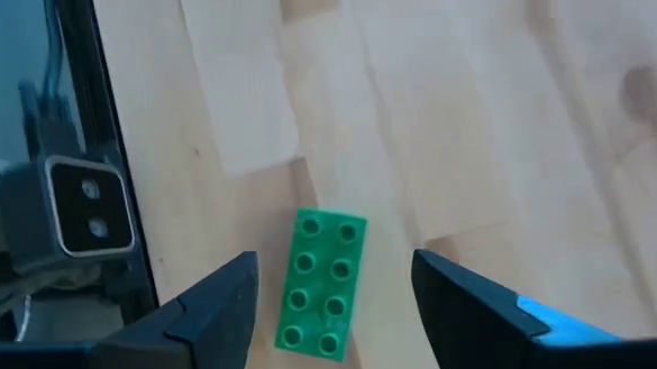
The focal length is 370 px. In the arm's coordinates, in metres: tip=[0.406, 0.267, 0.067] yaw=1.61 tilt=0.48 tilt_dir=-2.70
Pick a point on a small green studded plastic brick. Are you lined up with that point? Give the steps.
Small green studded plastic brick: at (320, 284)
Spot straight below the gripper: (352, 254)
Gap right in the image ≈ -0.014 m
Gap up in the image ≈ -0.013 m
Image right, in the arm's axes = (cos(yaw), sin(yaw)) = (cos(1.61), sin(1.61)) = (-0.039, 0.999)
Image up, in the arm's axes = (-sin(yaw), cos(yaw)) = (-0.999, -0.039)
Move = gap right × image right + gap up × image up = -0.014 × (-0.039, 0.999) + (-0.013) × (-0.999, -0.039) = (0.014, -0.013) m
New position = tip + move = (0.406, 0.267) + (0.014, -0.013) = (0.420, 0.254) m
Length of the move = √(0.014² + (-0.013)²) = 0.019 m
Lined up (within 0.02 m)? 0.019 < 0.02, so yes
